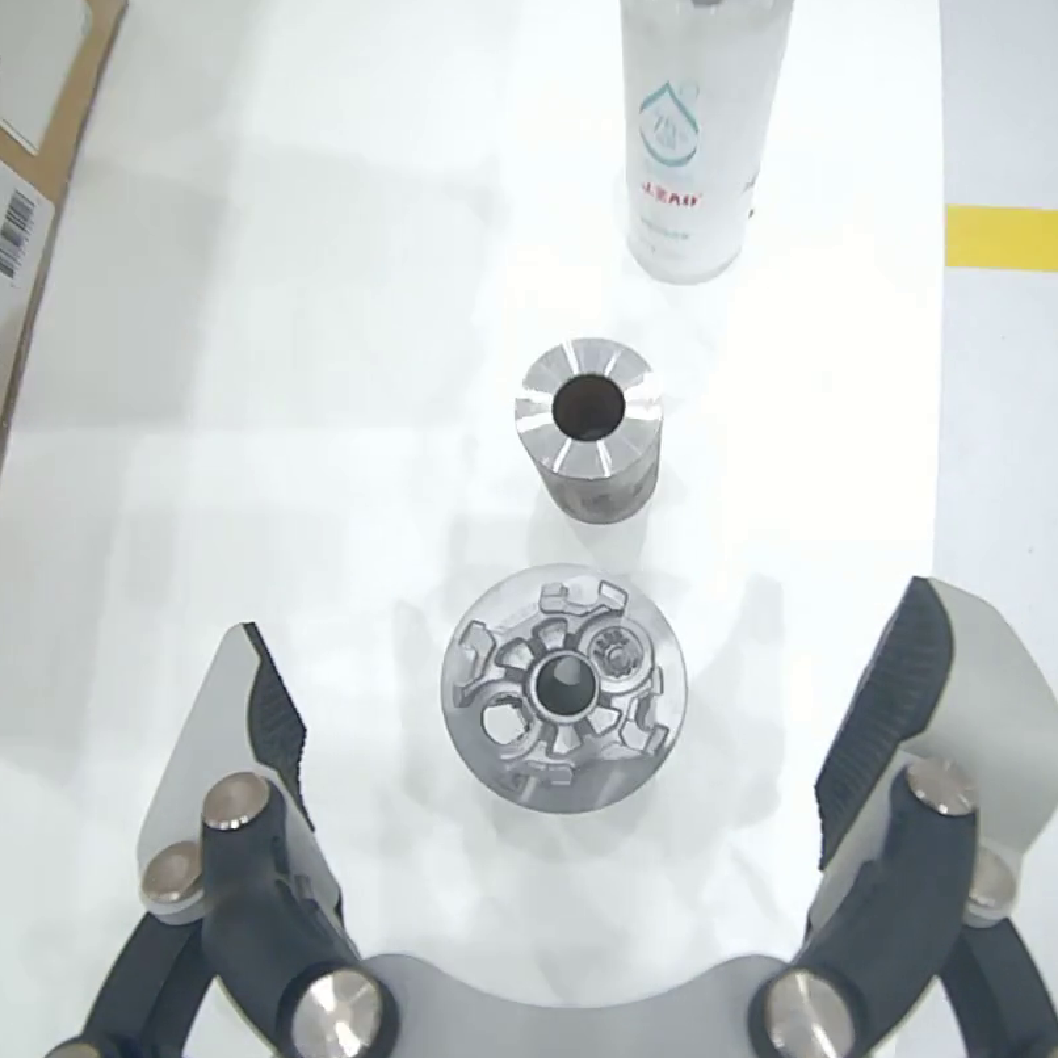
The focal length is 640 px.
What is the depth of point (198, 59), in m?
0.250
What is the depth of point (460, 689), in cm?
15.4
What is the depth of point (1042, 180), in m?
0.909
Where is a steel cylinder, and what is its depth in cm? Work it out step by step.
Location: (588, 425)
Opposite edges: (516, 424), (660, 435)
Apparent size = √((660 − 516)² + (435 − 424)²) = 144 px
Physical size ≈ 3.7 cm
Depth = focal length × physical size ÷ apparent size = 640 × 3.7 ÷ 144 = 16.4 cm
